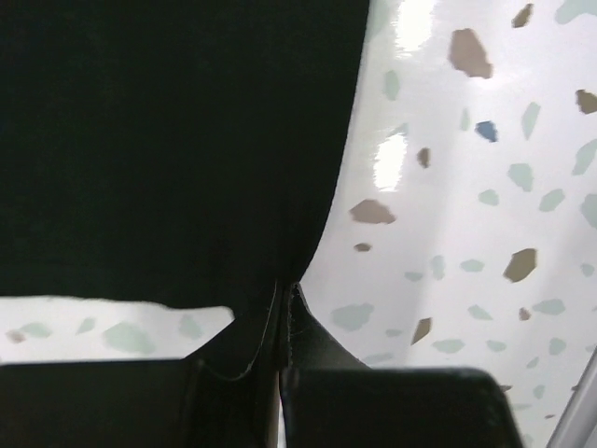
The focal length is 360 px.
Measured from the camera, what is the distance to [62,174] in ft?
0.52

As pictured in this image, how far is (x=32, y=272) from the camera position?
0.18 meters

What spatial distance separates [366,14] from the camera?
134 mm

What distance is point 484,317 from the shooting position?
190 mm

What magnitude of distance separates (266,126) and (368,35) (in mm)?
53

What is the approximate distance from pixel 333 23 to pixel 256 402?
5.19 inches

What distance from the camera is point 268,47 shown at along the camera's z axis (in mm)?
139

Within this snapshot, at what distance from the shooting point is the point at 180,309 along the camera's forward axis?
0.19 m

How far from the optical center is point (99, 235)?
0.17 metres

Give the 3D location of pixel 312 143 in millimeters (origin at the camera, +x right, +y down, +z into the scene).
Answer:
(4, -35, 154)

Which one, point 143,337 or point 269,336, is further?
point 143,337

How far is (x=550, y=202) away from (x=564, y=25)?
72 millimetres

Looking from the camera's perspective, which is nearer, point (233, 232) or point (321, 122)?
point (321, 122)

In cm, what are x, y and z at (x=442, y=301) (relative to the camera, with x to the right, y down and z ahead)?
(7.1, 3.8, 18.6)

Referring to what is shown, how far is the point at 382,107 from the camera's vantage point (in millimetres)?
149

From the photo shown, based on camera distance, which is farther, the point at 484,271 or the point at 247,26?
the point at 484,271

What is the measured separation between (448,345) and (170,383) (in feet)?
0.64
